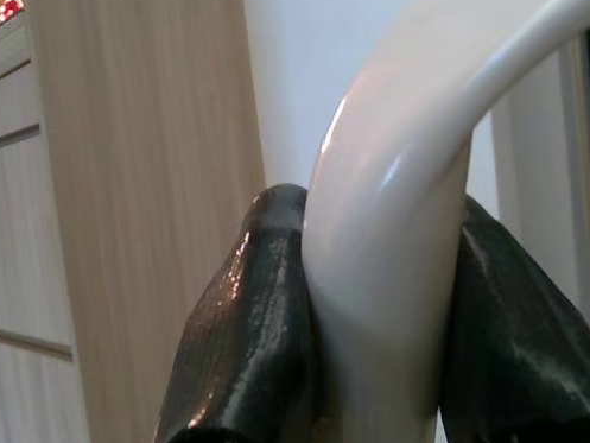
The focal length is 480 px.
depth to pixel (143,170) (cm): 76
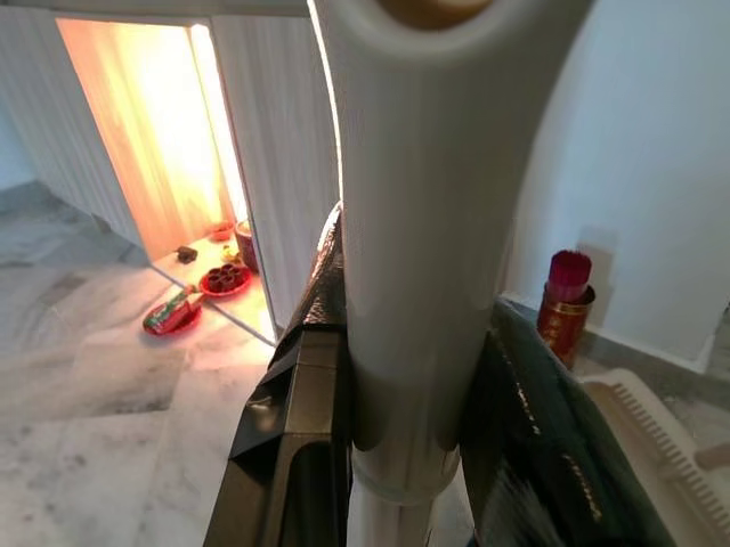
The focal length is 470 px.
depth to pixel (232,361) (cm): 115
